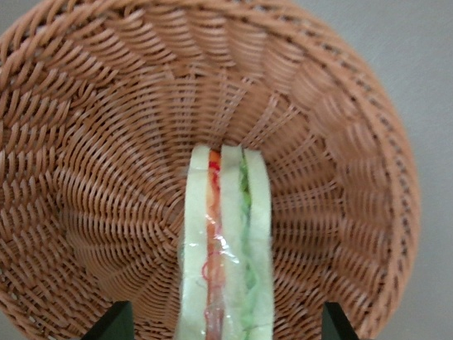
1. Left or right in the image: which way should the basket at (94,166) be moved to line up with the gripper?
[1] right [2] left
[1]
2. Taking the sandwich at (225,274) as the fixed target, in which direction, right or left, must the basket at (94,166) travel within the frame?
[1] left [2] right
[2]
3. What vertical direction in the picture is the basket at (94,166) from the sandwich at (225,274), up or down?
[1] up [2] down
[1]
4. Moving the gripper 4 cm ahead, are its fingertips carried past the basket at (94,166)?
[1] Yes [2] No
[2]
